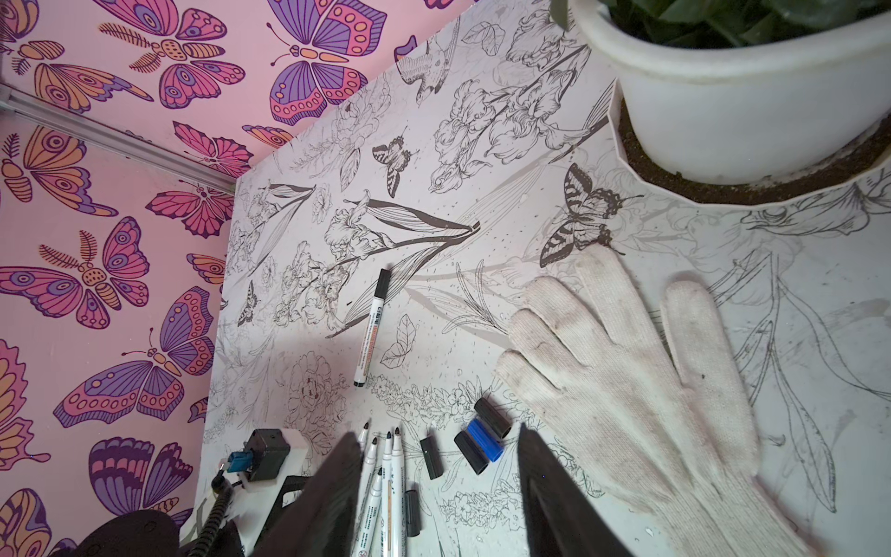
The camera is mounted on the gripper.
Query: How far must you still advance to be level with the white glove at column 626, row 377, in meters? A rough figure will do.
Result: Around 0.11 meters forward.
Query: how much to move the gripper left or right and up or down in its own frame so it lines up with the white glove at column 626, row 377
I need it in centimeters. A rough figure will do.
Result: Move the gripper 14 centimeters to the right and 8 centimeters down.
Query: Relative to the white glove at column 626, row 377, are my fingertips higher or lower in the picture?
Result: In the picture, the fingertips appear lower than the white glove at column 626, row 377.
